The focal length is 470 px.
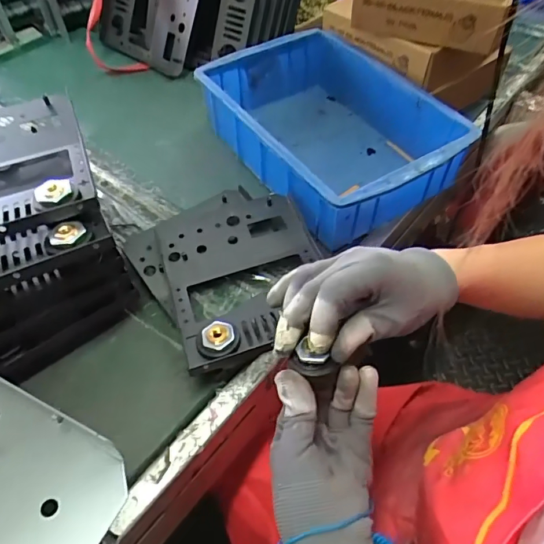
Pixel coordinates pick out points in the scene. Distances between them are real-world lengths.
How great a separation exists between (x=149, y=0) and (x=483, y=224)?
649 mm

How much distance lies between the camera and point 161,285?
0.471m

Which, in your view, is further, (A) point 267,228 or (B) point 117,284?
(A) point 267,228

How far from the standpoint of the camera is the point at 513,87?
0.688 meters

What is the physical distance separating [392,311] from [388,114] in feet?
1.154

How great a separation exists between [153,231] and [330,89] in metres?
0.328

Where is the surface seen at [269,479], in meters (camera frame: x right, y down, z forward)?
(-0.003, 0.219, 0.492)

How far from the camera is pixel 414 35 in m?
0.552

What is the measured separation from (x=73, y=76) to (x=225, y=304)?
1.598 ft

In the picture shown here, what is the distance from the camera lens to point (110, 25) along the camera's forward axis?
2.492 ft

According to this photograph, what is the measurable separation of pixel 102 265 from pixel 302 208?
21.0 cm

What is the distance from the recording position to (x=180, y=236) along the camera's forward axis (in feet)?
1.625

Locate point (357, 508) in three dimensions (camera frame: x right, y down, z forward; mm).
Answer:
(56, 156, 307)

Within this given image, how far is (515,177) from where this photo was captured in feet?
2.551

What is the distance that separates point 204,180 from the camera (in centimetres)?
56.2

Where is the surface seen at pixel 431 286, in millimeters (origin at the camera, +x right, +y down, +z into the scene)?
(117, 10, 342)

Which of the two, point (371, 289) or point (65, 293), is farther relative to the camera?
point (65, 293)

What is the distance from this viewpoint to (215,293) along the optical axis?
47.2 cm

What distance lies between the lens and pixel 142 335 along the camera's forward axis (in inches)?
17.51

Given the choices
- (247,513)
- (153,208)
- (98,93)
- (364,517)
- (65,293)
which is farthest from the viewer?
(98,93)

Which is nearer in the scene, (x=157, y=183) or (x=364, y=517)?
(x=364, y=517)

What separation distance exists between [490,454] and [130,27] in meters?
0.795

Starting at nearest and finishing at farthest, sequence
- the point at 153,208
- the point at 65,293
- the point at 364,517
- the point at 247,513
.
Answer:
the point at 364,517 < the point at 65,293 < the point at 247,513 < the point at 153,208
